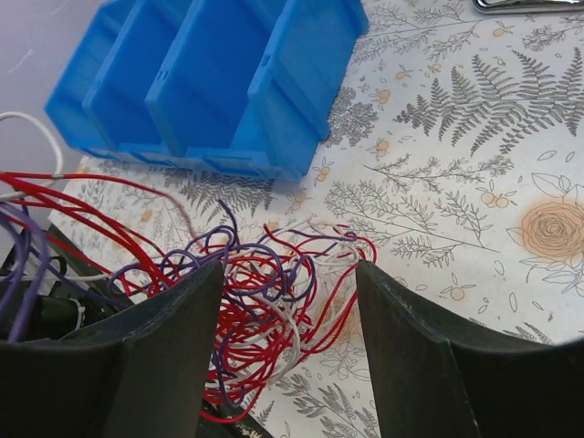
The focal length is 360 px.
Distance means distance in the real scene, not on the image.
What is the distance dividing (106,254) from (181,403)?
48.7 centimetres

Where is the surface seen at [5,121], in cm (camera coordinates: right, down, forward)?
(-50.0, -17.6, 61.7)

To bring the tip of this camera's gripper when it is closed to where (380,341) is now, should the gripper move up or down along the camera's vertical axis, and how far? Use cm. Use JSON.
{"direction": "down", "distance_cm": 1.7}

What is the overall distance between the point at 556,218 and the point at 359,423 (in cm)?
20.0

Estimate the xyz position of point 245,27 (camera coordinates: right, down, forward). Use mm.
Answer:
(-58, -239, 435)

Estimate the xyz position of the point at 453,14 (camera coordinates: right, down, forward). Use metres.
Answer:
(0.157, -0.204, 0.347)

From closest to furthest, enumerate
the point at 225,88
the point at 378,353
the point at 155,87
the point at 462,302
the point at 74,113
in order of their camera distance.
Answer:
1. the point at 378,353
2. the point at 462,302
3. the point at 155,87
4. the point at 225,88
5. the point at 74,113

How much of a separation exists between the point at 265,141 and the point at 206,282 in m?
0.209

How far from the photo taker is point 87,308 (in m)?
0.482

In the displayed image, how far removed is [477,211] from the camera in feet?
0.889

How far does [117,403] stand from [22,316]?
44.3 cm

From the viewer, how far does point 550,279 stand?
0.761ft

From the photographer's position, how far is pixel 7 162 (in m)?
0.636

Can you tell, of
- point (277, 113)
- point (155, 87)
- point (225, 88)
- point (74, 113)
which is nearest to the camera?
point (277, 113)

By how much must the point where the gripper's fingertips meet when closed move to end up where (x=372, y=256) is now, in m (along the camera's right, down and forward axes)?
(0.069, 0.009, 0.152)

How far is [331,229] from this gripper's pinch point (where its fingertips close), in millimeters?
188

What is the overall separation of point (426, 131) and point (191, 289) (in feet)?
0.907

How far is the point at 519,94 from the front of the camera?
286 millimetres

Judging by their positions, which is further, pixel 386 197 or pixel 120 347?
pixel 386 197

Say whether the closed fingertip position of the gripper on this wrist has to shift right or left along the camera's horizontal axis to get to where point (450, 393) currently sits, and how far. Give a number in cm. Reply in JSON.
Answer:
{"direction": "right", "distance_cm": 2.9}

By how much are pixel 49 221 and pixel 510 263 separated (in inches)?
29.56

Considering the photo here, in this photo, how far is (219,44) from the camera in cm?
41.1

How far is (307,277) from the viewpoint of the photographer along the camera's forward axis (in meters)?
0.326

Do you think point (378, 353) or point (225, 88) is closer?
point (378, 353)

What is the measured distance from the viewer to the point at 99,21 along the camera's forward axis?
1.903 ft

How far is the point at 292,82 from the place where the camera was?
12.31 inches
